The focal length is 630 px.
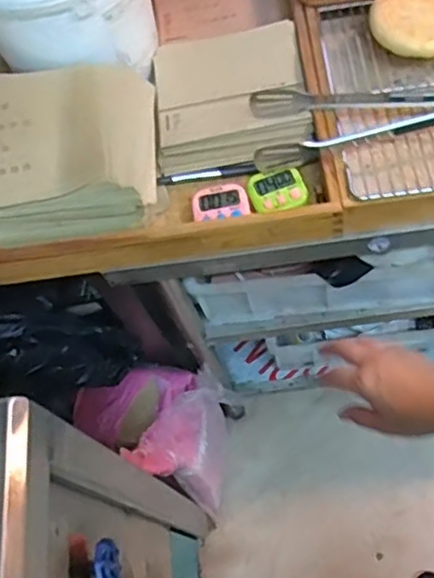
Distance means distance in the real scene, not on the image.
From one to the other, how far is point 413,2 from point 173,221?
1.305 feet

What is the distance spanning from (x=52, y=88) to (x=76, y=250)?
7.25 inches

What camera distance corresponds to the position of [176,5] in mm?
917

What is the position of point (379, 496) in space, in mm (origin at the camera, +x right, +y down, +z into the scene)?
(360, 460, 1330)

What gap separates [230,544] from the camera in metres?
1.321

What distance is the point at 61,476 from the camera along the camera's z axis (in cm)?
61.0

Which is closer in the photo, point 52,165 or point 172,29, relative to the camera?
point 52,165

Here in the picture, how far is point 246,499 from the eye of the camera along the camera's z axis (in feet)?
4.472

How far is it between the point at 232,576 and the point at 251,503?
153 millimetres

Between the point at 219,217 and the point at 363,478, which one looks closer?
the point at 219,217

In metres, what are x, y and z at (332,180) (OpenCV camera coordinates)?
(0.130, -0.121, 0.693)

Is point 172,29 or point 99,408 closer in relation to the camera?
point 172,29

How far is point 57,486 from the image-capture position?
0.613 metres

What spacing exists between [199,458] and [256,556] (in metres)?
0.343

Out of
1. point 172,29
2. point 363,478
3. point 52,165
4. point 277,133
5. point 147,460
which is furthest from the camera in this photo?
point 363,478

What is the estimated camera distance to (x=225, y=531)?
52.35 inches

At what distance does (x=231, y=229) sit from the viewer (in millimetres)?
702

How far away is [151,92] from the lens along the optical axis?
0.782 metres

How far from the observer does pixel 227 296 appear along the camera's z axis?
1.006 meters

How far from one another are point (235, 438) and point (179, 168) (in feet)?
2.652

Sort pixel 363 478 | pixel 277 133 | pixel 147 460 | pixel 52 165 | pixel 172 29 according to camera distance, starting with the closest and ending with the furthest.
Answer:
pixel 52 165 → pixel 277 133 → pixel 172 29 → pixel 147 460 → pixel 363 478

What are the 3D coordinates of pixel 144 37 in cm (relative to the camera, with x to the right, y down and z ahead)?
(-8.7, -31.3, 81.5)

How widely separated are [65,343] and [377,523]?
0.774 m
